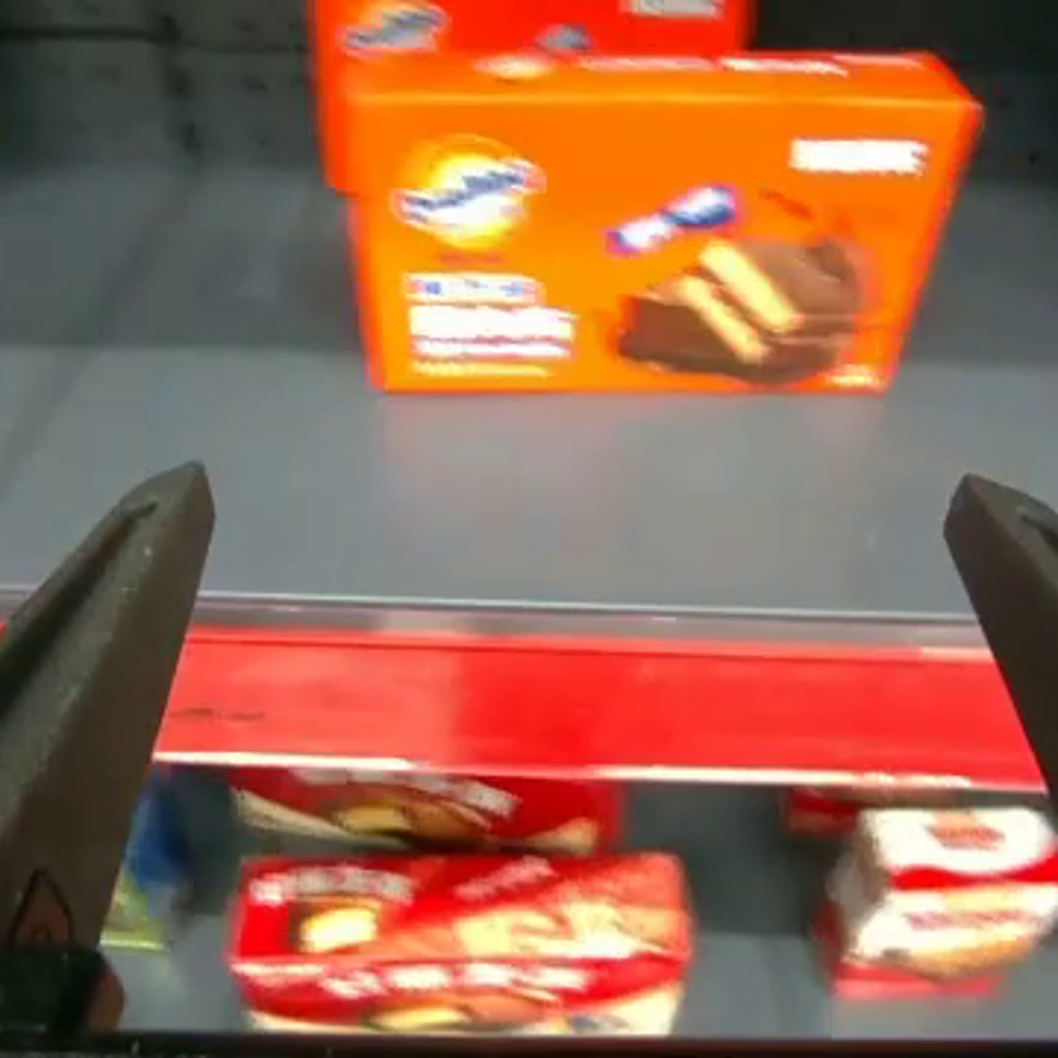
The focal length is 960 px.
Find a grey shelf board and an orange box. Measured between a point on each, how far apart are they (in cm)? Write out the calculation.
Grey shelf board: pixel (533, 501), depth ≈ 28.3 cm
Orange box: pixel (650, 221), depth ≈ 27.8 cm
Gap in the image plane ≈ 8.8 cm
Depth gap = 28.3 − 27.8 = 0.5 cm
Straight-line distance = √(gap in the image plane² + depth gap²) = √(8.8² + 0.5²) = 8.8 cm
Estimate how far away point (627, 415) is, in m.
0.311
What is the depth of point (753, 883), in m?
0.599
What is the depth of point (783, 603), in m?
0.254
